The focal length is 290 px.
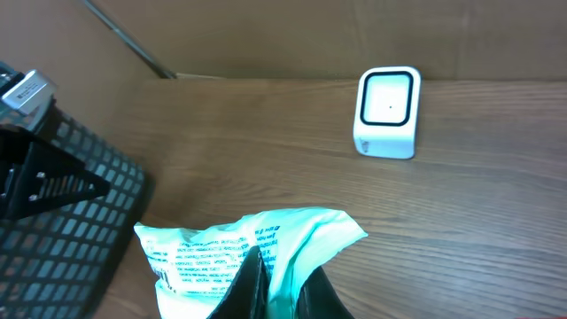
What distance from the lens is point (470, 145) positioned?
420 mm

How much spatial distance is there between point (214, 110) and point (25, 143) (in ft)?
1.443

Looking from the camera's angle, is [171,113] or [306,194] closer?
[306,194]

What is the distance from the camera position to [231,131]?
0.646m

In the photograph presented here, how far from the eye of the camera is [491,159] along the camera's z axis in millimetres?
401

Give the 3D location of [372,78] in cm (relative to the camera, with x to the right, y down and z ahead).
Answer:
(14.1, -12.3, 44.1)

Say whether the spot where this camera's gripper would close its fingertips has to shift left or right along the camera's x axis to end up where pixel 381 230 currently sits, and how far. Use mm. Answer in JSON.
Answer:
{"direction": "right", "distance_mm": 147}

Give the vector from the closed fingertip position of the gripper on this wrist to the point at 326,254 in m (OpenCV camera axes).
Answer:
(0.014, -0.006, -0.008)

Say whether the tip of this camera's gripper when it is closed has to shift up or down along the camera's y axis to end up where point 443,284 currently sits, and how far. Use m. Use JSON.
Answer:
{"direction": "down", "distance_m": 0.125}

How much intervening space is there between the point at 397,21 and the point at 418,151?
20.0 centimetres

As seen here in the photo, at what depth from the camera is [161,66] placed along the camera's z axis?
881 millimetres

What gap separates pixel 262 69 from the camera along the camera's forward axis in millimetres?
677

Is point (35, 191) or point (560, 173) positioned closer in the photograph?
point (35, 191)

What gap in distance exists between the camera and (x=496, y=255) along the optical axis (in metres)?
0.350

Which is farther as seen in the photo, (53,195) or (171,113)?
(171,113)

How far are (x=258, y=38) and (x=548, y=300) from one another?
59.3 cm

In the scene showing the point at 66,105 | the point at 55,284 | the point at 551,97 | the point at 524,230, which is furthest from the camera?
the point at 66,105

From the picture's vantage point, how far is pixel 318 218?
9.2cm

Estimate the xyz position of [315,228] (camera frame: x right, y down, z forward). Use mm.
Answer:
(11, 22, 91)

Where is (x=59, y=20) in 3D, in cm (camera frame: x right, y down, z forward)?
(-58.7, -36.5, 75.5)

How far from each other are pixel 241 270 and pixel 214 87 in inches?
28.63

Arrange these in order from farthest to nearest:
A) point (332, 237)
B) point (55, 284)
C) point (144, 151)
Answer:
point (144, 151) > point (55, 284) > point (332, 237)

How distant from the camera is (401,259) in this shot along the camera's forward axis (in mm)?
392

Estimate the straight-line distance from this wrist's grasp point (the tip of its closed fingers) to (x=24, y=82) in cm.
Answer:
31.4

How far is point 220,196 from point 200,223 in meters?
0.065

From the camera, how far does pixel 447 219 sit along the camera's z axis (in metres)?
0.390

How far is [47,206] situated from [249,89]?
1.622 ft
